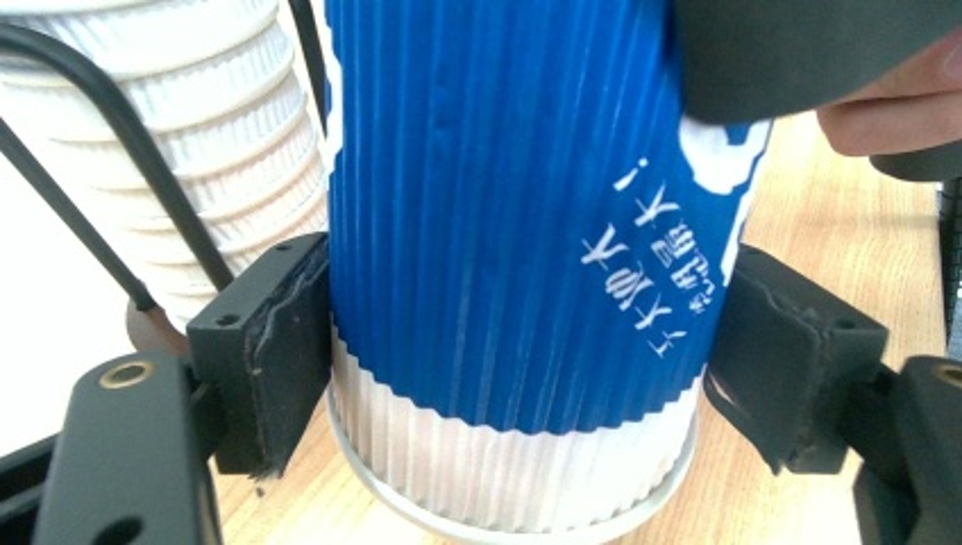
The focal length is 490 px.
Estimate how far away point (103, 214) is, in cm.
14.8
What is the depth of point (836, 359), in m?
0.069
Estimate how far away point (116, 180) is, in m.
0.134
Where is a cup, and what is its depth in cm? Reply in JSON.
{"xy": [538, 198], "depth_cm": 5.9}
